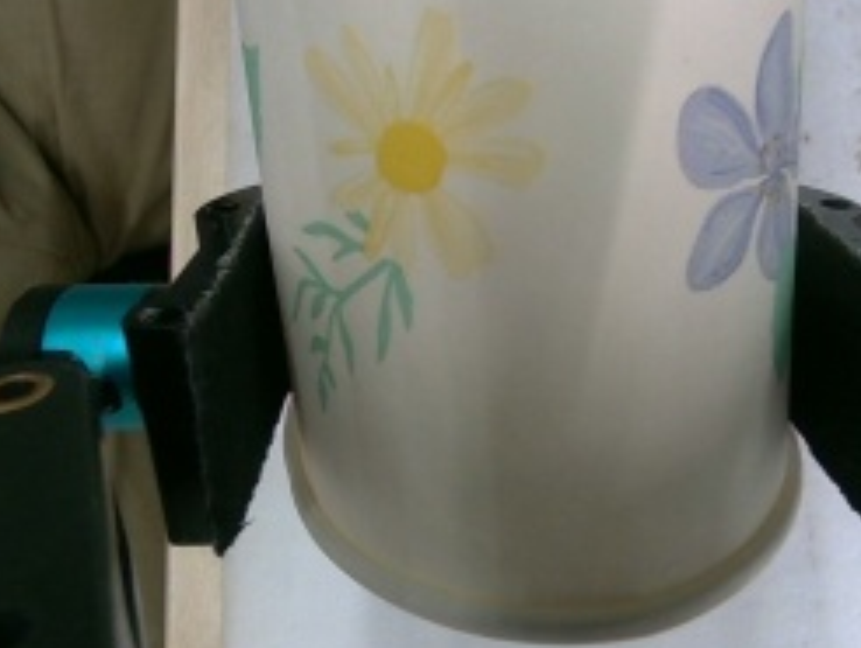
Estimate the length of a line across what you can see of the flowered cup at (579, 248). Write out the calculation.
Physical size ~ 5.8 cm
Endpoints: (274, 248), (792, 248)
Apparent size = 792 - 274 = 518 px
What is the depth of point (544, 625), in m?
0.08
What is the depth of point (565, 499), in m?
0.08
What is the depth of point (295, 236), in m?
0.08
